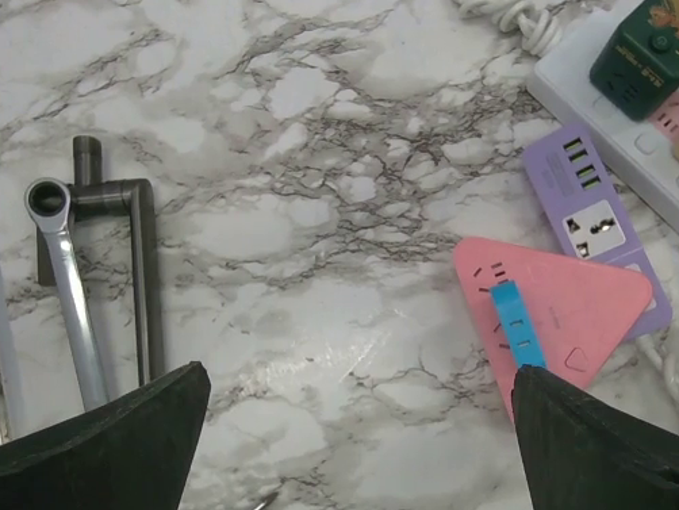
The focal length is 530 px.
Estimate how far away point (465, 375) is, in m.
0.399
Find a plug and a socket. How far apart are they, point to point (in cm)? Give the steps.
Plug: pixel (664, 41), depth ≈ 33.7 cm
Socket: pixel (583, 305), depth ≈ 35.0 cm
Difference in the image plane ≈ 17.6 cm
Depth difference = 35.0 − 33.7 = 1.3 cm
Straight-line distance = √(difference in the image plane² + depth difference²) = √(17.6² + 1.3²) = 17.6 cm
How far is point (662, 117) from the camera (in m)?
0.394
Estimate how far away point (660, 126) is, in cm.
39.3
